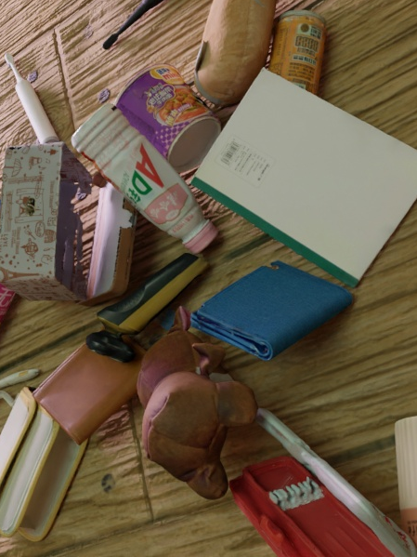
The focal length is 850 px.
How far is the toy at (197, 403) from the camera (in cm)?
86.4
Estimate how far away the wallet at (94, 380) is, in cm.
100.3
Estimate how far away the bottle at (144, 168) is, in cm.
97.8
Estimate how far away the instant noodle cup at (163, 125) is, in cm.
102.7
